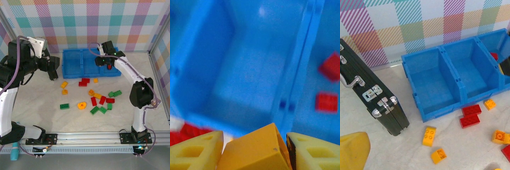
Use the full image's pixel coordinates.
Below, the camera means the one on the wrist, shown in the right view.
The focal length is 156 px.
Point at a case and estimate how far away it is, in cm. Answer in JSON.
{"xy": [386, 118], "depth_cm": 37.8}
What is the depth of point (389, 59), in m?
0.696
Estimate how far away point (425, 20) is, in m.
0.601
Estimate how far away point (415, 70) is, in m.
0.642
